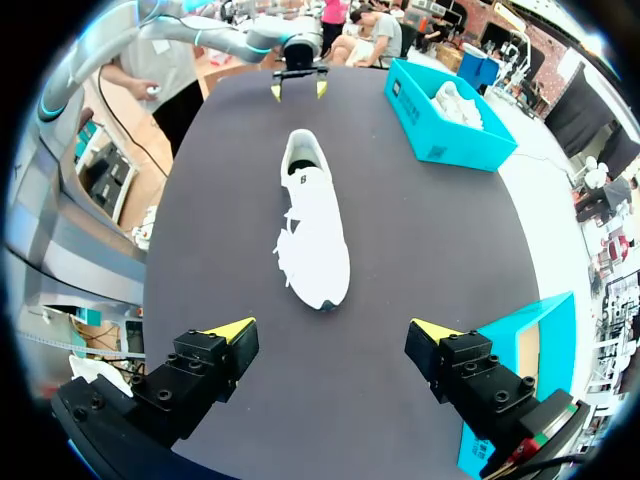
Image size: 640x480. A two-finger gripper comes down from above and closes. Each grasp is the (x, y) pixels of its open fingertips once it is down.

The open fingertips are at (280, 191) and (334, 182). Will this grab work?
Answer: Yes

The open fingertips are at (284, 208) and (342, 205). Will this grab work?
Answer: Yes

